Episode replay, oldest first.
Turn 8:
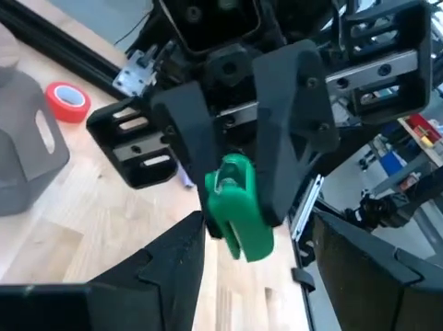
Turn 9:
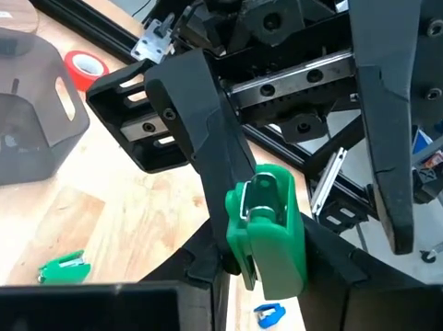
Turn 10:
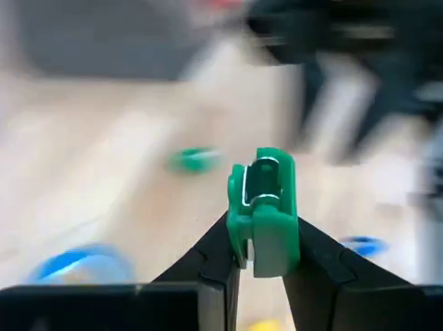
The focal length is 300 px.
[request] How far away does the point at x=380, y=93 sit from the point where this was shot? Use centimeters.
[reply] approximately 14.9 cm
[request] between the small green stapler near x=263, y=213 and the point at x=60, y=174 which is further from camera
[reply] the point at x=60, y=174
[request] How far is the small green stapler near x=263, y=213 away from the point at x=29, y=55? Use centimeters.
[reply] approximately 29.8 cm
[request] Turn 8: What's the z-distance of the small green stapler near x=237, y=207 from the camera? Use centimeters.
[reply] approximately 9.3 cm
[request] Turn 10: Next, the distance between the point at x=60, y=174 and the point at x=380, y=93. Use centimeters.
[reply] approximately 24.6 cm
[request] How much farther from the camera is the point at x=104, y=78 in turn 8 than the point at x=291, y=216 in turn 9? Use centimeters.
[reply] 46.3 cm
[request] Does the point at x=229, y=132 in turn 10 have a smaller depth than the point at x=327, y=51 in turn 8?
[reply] no
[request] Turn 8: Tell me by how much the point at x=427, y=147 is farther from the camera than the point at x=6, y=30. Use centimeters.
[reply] approximately 306.1 cm
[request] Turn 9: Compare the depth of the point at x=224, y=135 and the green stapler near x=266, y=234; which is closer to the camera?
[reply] the green stapler near x=266, y=234
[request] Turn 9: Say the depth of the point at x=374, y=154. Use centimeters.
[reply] approximately 9.4 cm
